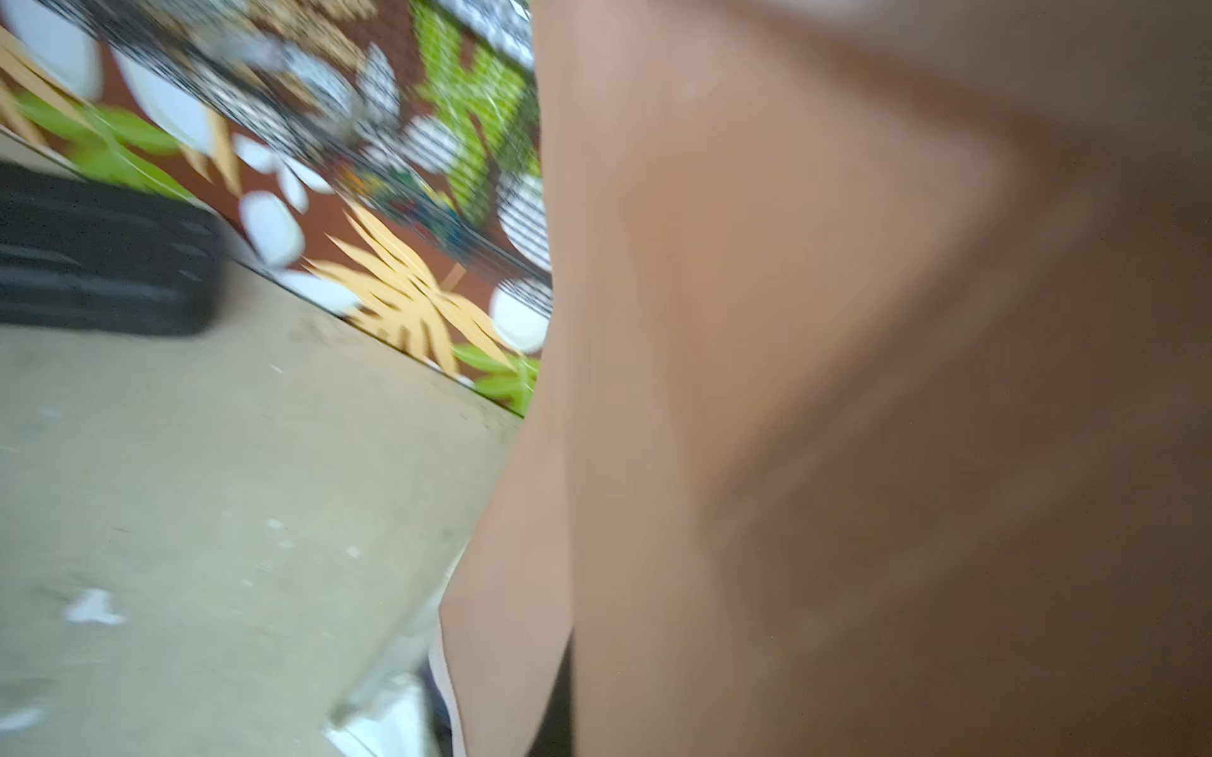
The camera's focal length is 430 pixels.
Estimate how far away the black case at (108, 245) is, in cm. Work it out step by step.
Actual span ≈ 13.4 cm
Edges: (101, 328), (114, 187)
Apparent span = √((114 − 101)² + (328 − 187)²) = 142 px
Depth = focal length × actual span / apparent span = 430 × 13.4 / 142 = 40.6 cm
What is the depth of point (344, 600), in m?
0.380
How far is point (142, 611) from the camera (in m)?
0.317
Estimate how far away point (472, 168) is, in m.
0.404
